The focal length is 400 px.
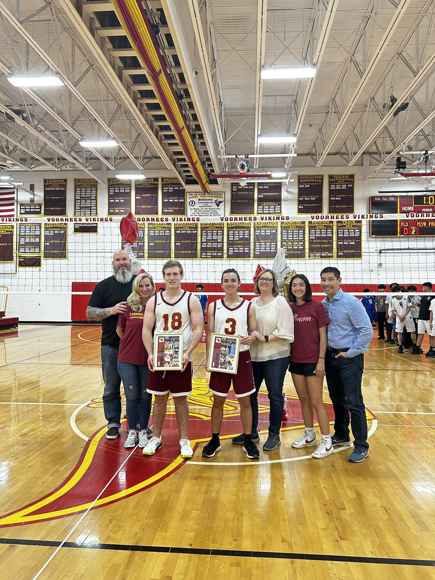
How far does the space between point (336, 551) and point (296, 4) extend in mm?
9490

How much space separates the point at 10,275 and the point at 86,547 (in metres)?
16.2

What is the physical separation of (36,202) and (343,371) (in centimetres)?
1619

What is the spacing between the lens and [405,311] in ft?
32.2

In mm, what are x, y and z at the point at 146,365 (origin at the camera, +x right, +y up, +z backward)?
(-659, -694, -3672)

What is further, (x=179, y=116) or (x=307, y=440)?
(x=179, y=116)

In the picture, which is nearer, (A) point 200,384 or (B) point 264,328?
(B) point 264,328

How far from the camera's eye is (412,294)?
9734 millimetres

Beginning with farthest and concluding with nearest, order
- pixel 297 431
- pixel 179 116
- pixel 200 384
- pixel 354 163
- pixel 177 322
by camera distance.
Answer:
pixel 354 163, pixel 179 116, pixel 200 384, pixel 297 431, pixel 177 322

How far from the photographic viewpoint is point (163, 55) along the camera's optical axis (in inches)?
324

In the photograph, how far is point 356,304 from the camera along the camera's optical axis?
3549 mm

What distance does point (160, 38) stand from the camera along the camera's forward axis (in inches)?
306

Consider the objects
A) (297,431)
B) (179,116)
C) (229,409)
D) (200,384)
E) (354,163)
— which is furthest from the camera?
(354,163)

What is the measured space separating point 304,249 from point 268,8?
8.56m

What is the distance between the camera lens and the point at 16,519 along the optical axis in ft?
8.43

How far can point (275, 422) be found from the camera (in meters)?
3.70

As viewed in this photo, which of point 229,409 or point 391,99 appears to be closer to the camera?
point 229,409

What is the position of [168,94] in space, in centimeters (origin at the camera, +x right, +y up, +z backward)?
(-103, 409, -834)

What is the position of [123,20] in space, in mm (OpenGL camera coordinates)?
(-1363, 3913, -5762)

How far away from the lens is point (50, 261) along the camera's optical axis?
1628 centimetres

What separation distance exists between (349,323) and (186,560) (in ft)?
7.42

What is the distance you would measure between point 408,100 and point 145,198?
9770mm

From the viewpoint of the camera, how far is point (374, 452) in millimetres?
3713
